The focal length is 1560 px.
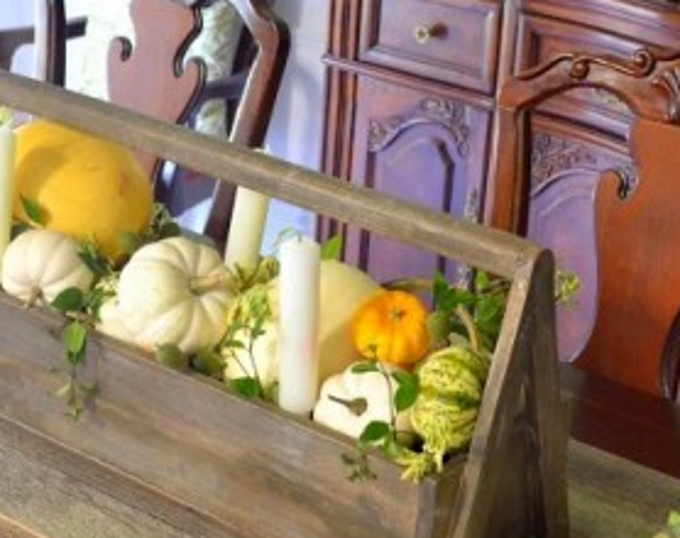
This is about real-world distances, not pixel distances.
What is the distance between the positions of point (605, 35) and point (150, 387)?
140cm

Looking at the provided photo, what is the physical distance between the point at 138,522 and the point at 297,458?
0.17 metres

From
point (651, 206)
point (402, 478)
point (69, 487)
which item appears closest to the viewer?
point (402, 478)

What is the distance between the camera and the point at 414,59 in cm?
262

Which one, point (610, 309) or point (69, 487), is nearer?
point (69, 487)

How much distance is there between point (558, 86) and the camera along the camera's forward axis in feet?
5.50

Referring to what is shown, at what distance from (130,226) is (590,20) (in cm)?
126

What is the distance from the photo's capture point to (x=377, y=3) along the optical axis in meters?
2.65

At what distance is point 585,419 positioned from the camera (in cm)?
144

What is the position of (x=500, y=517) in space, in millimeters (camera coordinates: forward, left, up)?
(1059, -109, -168)

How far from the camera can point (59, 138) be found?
4.26 feet

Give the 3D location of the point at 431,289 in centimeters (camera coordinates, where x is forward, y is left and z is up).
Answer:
(117, -7, -2)

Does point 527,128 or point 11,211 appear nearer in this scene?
point 11,211

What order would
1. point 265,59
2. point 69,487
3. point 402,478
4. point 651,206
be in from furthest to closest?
point 265,59 > point 651,206 > point 69,487 > point 402,478

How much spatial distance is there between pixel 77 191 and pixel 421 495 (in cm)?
42

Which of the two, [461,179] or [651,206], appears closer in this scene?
[651,206]

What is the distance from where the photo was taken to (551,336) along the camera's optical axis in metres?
1.04

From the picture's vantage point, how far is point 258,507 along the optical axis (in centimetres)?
110

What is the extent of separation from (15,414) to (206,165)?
26 centimetres

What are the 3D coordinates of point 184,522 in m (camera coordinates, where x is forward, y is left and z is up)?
(1.18, 0.11, -0.19)

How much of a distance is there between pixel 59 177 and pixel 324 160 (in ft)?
5.08

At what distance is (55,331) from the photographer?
3.91ft

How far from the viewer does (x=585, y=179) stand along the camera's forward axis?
2461 mm
